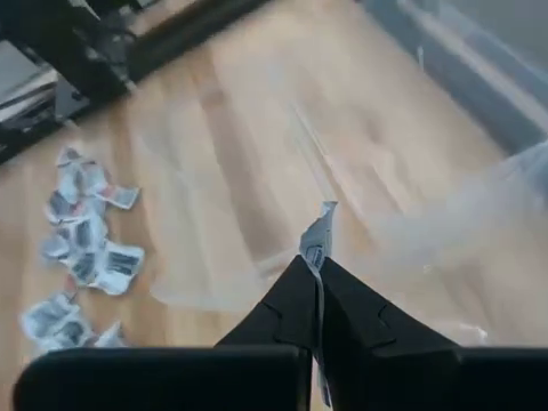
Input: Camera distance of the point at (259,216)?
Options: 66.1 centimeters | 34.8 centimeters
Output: 34.8 centimeters
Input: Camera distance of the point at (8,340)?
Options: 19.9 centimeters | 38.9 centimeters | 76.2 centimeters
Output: 38.9 centimeters
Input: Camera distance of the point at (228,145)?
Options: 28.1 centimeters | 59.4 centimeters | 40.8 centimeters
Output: 40.8 centimeters
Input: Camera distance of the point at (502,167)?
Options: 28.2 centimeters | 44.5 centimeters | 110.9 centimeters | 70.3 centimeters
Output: 28.2 centimeters
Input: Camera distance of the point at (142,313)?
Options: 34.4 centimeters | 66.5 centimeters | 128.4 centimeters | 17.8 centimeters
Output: 34.4 centimeters
